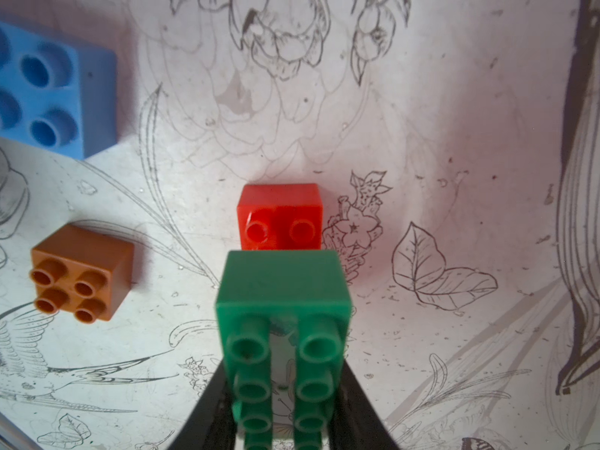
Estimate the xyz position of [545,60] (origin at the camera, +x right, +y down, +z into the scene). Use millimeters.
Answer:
(82, -52, 91)

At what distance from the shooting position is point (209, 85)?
0.09 meters

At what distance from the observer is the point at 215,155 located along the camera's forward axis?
9.9cm

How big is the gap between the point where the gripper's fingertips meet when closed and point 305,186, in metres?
0.07

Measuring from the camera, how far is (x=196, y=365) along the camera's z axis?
0.539 feet

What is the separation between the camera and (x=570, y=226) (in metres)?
0.12

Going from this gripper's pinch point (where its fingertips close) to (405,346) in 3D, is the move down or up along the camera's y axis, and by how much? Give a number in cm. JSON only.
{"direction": "down", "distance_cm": 2.1}

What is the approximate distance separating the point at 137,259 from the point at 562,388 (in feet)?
0.94

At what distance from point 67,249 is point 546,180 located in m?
0.20

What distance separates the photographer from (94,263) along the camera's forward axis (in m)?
0.10

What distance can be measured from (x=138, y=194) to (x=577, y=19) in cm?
16.6

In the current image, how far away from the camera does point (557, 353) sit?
0.17 m

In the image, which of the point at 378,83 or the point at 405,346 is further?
the point at 405,346

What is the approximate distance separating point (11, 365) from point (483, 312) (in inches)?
11.70

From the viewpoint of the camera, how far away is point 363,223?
118 mm

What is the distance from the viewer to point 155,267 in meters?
0.12

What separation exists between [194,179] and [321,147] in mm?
54

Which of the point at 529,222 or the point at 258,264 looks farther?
the point at 529,222

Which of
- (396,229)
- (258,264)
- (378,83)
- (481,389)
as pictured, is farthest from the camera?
(481,389)

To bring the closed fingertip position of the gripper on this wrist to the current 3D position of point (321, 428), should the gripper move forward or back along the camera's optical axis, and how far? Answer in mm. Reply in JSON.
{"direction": "back", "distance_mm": 22}

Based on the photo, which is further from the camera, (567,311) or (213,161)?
(567,311)

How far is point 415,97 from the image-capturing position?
0.09 m

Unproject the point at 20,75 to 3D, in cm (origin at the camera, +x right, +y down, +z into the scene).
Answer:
(-7.6, -3.8, 6.3)

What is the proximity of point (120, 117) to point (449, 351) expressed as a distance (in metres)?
0.21

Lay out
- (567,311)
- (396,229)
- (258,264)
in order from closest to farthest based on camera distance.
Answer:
(258,264) < (396,229) < (567,311)

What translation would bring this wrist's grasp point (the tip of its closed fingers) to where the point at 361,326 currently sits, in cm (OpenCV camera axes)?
(4.2, 0.7, 5.7)

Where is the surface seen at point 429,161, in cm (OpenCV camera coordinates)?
(5.2, -2.4, 10.6)
